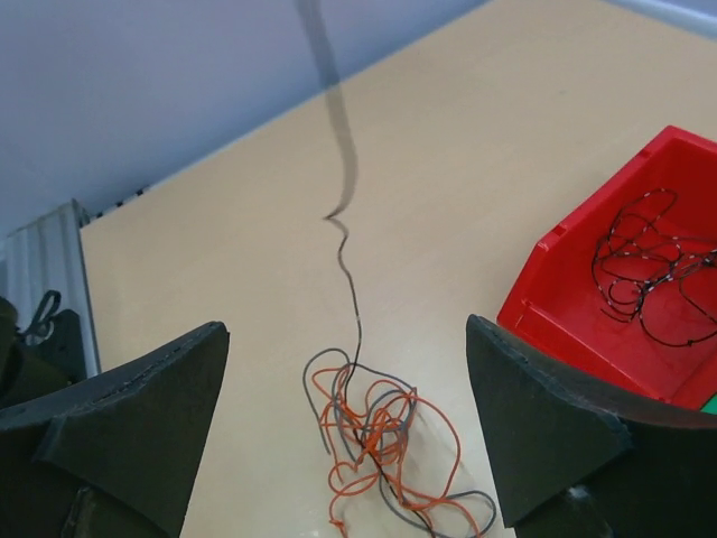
- Can you tell me which is farther away, the spot at pixel 257,444 or the spot at pixel 462,43?
- Looks like the spot at pixel 462,43.
- Distance of the spot at pixel 378,460 from the lens?
- Roughly 30.7 centimetres.
- Let me know the depth of the spot at pixel 511,166.
- Estimated at 43.0 centimetres.
- Straight-line distance, the spot at pixel 140,509 to the spot at pixel 257,444?
- 25.9 centimetres
